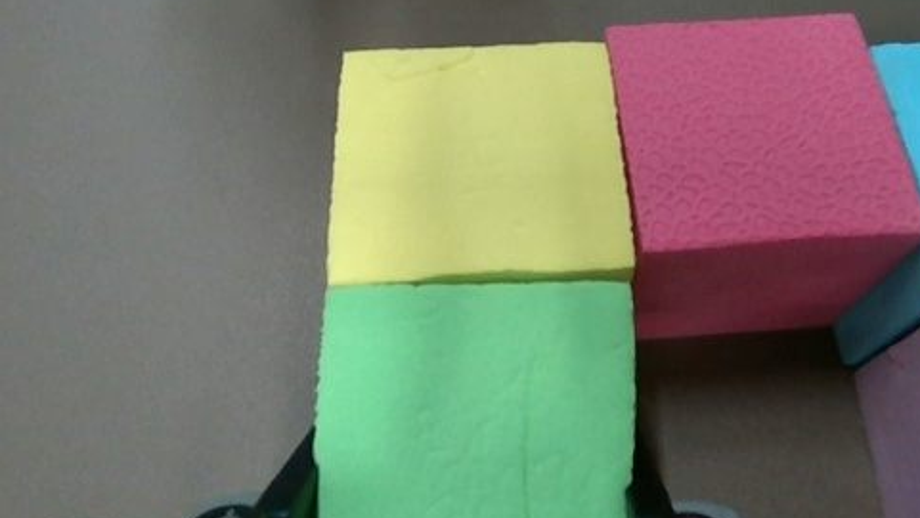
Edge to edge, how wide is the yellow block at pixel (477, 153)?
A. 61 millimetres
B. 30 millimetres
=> A. 61 millimetres
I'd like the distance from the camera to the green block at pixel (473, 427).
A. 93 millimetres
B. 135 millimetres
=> B. 135 millimetres
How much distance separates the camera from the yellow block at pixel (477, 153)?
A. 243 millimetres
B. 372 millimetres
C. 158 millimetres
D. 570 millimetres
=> C. 158 millimetres
